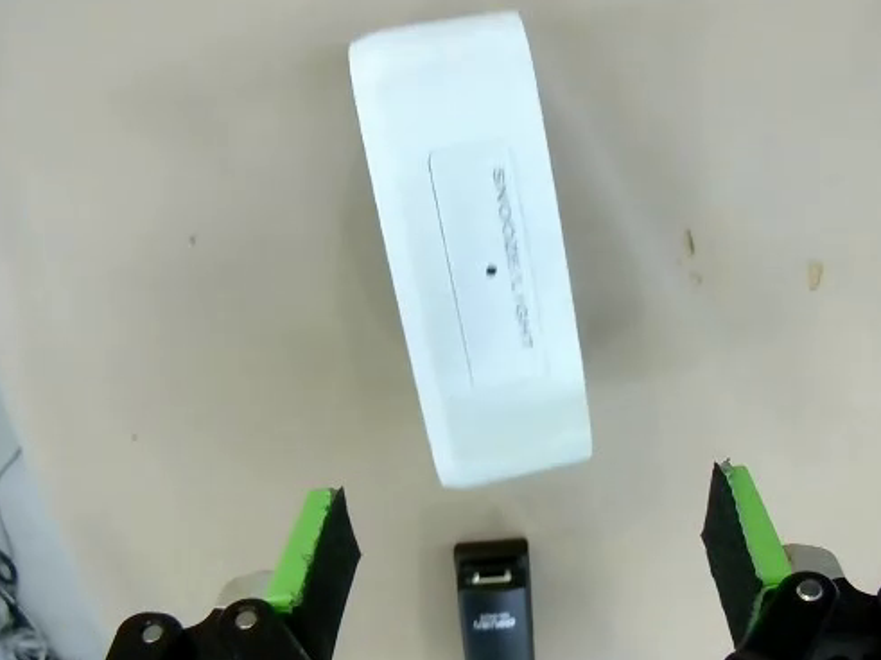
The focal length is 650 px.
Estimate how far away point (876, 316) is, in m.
0.250
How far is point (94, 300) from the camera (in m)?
0.241
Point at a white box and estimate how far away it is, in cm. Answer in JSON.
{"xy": [472, 244], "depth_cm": 16.6}
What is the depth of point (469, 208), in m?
0.164
